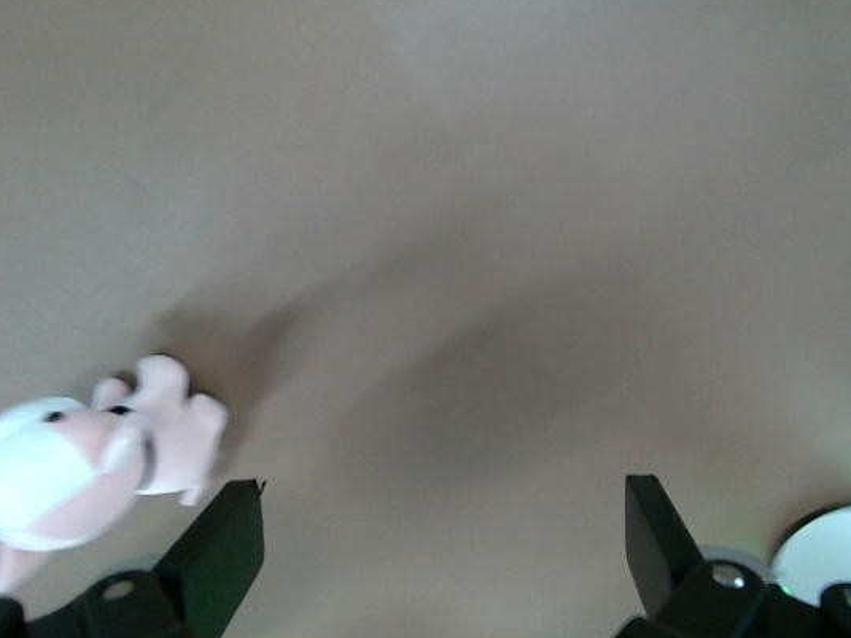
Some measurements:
How far do the fingertips need to slide left or right to match up with the pink toy? Answer in inches. -> 11.1 inches to the left
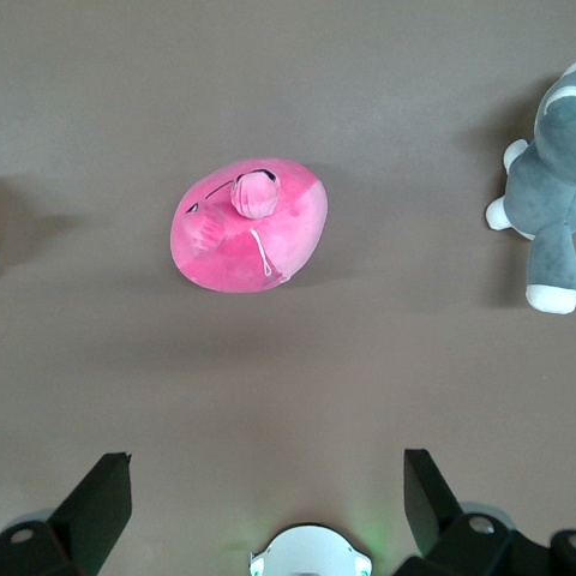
How far do the fingertips need to slide left or right to match up with the pink toy seen at 249,225? Answer in inches. -> 1.4 inches to the left
